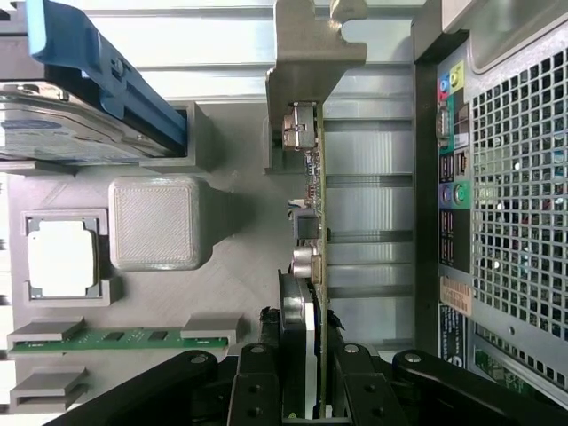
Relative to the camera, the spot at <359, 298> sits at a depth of 25.3 centimeters.
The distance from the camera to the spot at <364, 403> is 7.7 centimeters.
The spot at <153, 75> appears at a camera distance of 24.6 centimeters.
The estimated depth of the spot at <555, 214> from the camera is 13.6 centimeters.
